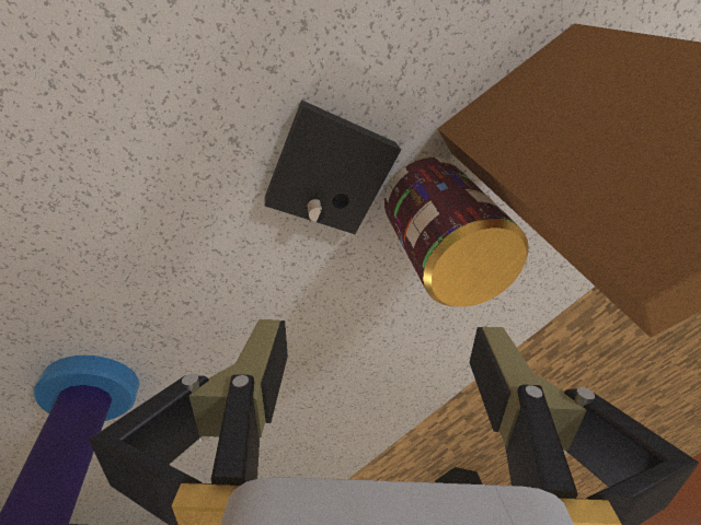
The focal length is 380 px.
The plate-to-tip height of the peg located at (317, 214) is 1.4 cm.
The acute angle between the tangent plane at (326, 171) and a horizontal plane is 0°.
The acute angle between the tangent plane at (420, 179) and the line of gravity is 0°.
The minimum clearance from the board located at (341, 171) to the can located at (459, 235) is 1.1 cm.
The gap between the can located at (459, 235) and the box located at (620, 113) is 0.6 cm.
